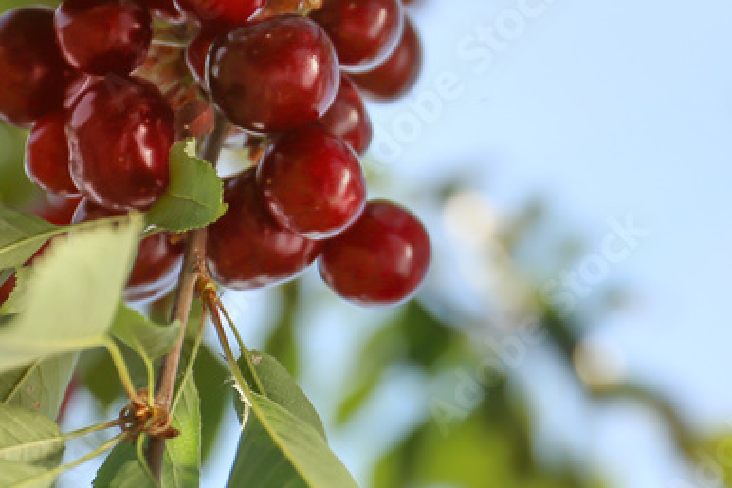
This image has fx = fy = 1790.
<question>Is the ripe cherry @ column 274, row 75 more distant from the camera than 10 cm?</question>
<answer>Yep</answer>
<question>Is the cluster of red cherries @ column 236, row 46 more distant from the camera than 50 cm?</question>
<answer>Nope</answer>
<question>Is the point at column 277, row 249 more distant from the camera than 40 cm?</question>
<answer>Nope</answer>
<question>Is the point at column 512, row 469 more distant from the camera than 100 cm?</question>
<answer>Nope</answer>
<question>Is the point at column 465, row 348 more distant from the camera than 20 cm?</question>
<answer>Yep</answer>
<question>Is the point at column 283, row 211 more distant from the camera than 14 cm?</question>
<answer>Yep</answer>
